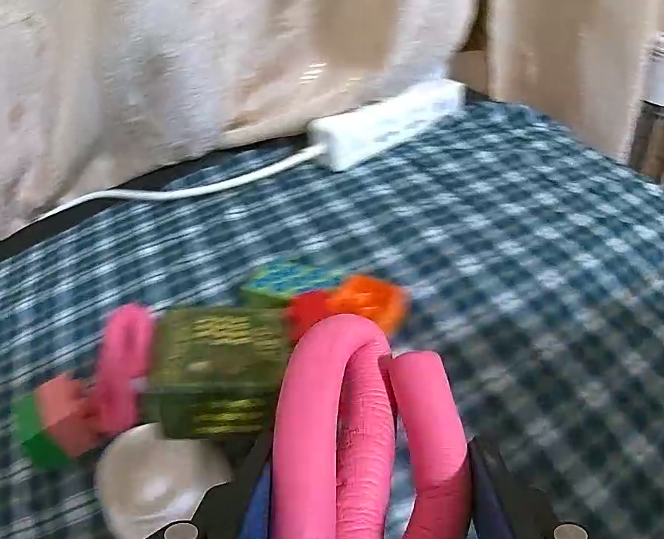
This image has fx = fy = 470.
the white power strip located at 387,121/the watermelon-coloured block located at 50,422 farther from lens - the white power strip
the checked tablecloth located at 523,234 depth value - 0.32 m
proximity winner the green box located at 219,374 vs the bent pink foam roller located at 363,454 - the bent pink foam roller
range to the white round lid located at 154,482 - 0.18 m
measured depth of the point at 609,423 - 0.19 m
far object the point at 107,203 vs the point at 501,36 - the point at 501,36
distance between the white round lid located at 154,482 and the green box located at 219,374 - 0.06 m
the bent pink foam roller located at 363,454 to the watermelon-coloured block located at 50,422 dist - 0.18 m
